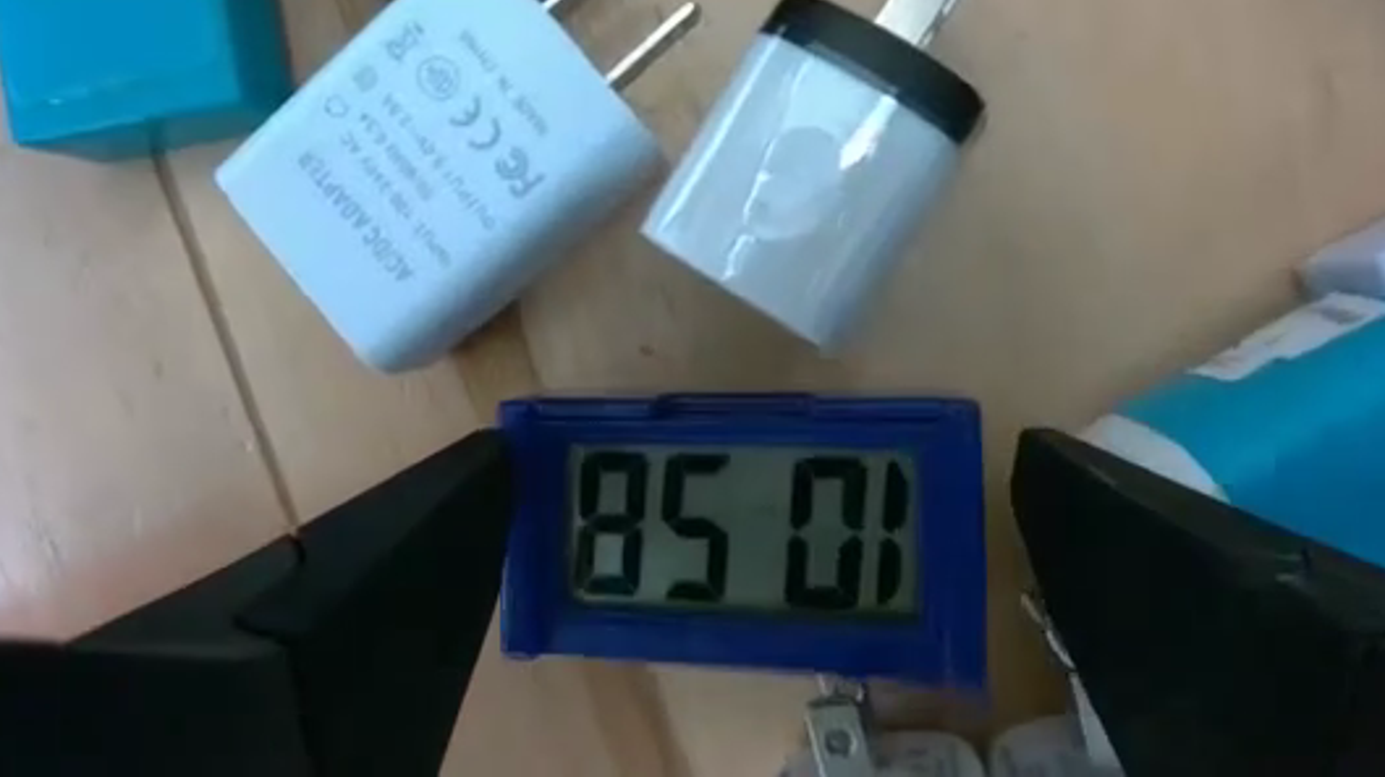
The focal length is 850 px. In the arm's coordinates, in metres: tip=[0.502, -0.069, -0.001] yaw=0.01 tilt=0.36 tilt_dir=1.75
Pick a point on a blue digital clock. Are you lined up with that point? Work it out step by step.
Blue digital clock: at (739, 540)
Spot straight below the gripper: (774, 462)
Error right in the image: about -0.004 m
Error up in the image: about -0.009 m
Image right, in the arm's axes = (cos(yaw), sin(yaw)) = (cos(0.01), sin(0.01)) = (1.000, 0.010)
Image up, in the arm's axes = (-sin(yaw), cos(yaw)) = (-0.010, 1.000)
Move = error right * image right + error up * image up = -0.004 * (1.000, 0.010) + (-0.009) * (-0.010, 1.000) = (-0.004, -0.009) m
New position = tip + move = (0.502, -0.069) + (-0.004, -0.009) = (0.498, -0.078) m
Distance to move = sqrt((-0.004)^2 + (-0.009)^2) = 0.010 m
Lined up (within 0.02 m)? 0.010 < 0.02, so yes
